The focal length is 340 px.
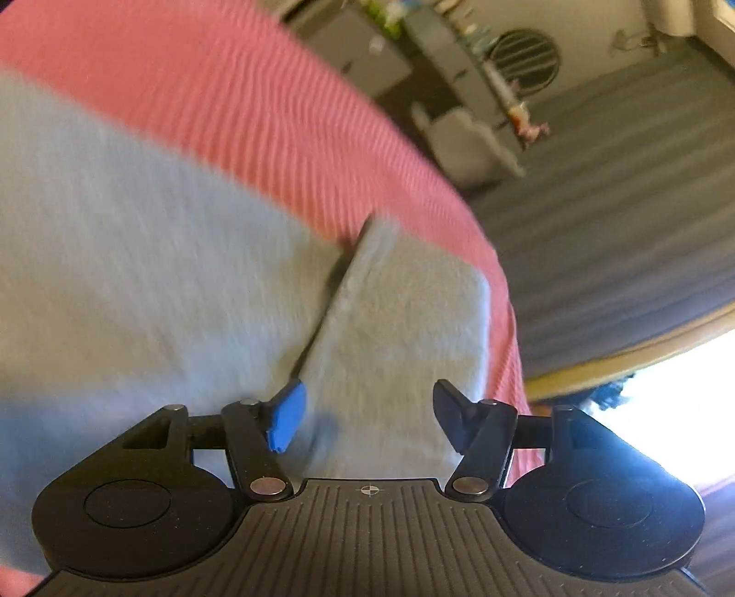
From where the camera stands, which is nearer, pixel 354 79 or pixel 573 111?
pixel 354 79

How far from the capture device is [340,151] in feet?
1.094

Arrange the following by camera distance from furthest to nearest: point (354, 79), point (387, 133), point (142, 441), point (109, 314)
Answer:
point (354, 79)
point (387, 133)
point (109, 314)
point (142, 441)

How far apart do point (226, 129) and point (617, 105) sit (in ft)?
7.016

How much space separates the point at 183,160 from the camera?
15.1cm

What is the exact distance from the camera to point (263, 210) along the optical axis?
19.3 cm

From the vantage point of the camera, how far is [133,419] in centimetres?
10.7

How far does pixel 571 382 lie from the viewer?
129.0cm

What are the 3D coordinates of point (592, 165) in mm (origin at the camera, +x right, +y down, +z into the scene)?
(1154, -725, 1422)

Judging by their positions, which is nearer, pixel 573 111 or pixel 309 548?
pixel 309 548

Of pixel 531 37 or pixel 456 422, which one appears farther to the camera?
pixel 531 37

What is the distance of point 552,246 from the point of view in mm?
1495

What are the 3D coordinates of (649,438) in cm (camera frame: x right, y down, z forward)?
(129.9, 62.9, 112.2)

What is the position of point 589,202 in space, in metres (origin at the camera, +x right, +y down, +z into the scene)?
(1.080, -0.502, 1.410)

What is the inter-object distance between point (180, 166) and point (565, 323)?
1.570 m

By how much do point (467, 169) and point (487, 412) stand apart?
60.45 inches

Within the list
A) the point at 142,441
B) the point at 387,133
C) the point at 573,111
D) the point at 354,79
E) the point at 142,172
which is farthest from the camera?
the point at 573,111

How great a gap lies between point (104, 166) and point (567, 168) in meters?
1.935

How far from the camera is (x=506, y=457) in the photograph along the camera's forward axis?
72 millimetres

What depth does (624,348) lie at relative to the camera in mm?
1171

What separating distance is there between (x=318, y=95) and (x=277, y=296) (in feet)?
0.906

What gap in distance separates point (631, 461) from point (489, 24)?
193.8 cm

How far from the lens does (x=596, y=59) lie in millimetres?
1345
